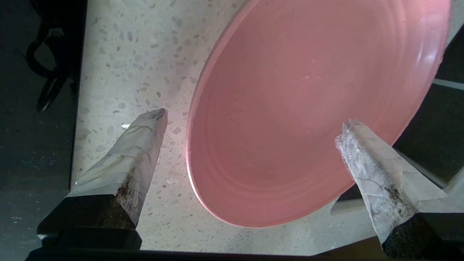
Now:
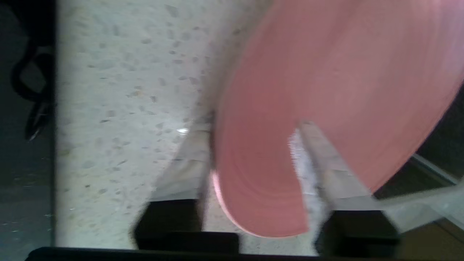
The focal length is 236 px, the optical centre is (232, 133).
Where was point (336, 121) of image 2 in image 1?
[320, 121]
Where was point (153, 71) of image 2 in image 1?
[159, 71]
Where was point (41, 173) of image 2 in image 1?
[62, 154]
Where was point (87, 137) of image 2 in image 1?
[101, 125]
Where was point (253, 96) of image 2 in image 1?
[244, 95]
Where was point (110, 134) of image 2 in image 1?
[120, 123]
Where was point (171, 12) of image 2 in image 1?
[176, 22]
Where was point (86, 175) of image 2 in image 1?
[98, 158]
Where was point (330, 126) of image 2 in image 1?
[315, 125]
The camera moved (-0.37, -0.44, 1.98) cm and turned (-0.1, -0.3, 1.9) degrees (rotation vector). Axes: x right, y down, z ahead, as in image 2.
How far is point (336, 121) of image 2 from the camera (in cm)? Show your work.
Same point in image 1: (320, 121)
Lens distortion: small
Corrected for the turn = (320, 121) rotated by (0.1, 0.3, -1.9) degrees = (321, 118)
Shift in x = 321 − 336 = -15 px
Pixels from centre = 321 − 232 = 89 px
Depth = (focal length × move right − pixels from centre × move ahead) ÷ shift = (236 × (-0.37) − 89 × 1.98) ÷ (-15) = (-87.32 − 176.22) ÷ (-15) = -263.54 ÷ (-15) = 17.6 cm
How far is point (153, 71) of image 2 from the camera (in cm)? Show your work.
Same point in image 1: (159, 71)
Lens distortion: small
Corrected for the turn = (159, 71) rotated by (0.1, 0.3, -1.9) degrees = (158, 73)
Shift in x = 158 − 153 = 5 px, too small to triangulate
Depth ≈ 10.6 cm
